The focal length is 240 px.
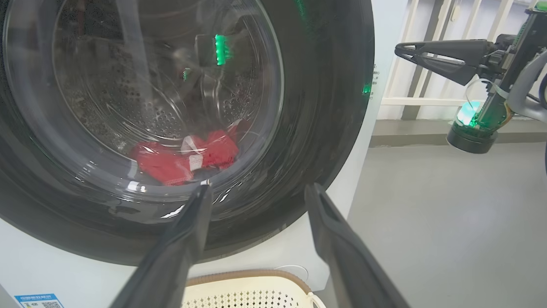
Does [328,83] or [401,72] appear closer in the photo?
[328,83]

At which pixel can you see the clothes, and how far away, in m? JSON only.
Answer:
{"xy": [180, 159], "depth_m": 0.395}

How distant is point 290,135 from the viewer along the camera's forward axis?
0.32m

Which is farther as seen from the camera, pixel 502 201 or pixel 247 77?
pixel 502 201

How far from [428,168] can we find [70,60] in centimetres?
143.3

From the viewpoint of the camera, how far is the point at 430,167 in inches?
49.49

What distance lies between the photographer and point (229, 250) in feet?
1.15

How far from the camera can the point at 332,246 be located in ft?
0.24

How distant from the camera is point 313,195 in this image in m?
0.10

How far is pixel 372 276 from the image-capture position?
6.0 centimetres

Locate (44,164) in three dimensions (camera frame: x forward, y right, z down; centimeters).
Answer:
(27.1, -28.3, 1.1)

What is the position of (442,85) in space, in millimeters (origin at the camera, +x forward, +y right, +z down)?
(1581, 1071, -435)

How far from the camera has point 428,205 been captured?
95.6 centimetres

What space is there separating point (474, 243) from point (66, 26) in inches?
44.28

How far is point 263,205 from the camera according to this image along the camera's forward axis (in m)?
0.34

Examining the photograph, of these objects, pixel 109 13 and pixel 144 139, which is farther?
pixel 144 139

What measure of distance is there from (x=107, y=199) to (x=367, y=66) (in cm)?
37.2

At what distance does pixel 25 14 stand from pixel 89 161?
0.18m

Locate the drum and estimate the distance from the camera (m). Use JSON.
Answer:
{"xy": [141, 103], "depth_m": 0.362}
